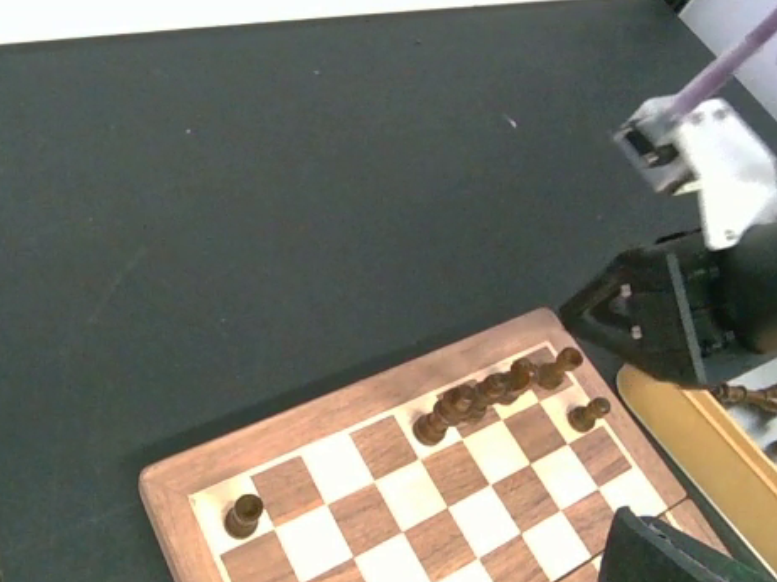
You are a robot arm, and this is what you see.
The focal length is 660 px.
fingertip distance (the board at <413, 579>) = 10.4 in
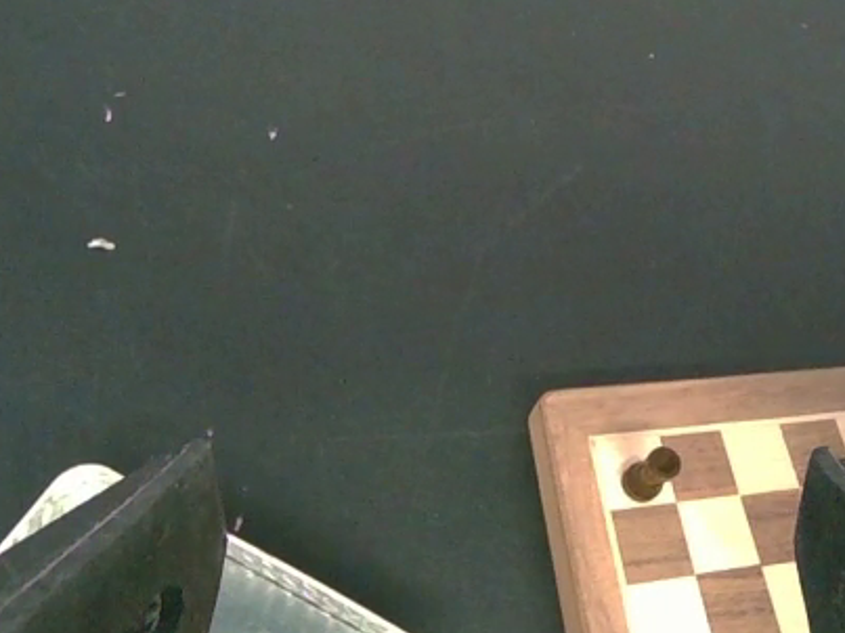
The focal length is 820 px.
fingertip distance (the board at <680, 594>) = 10.8 in
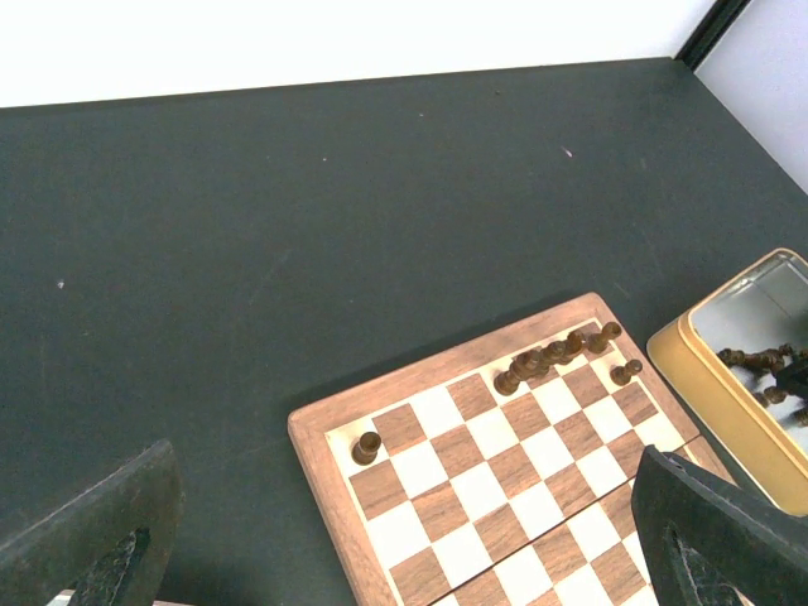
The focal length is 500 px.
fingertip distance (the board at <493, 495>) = 10.3 in
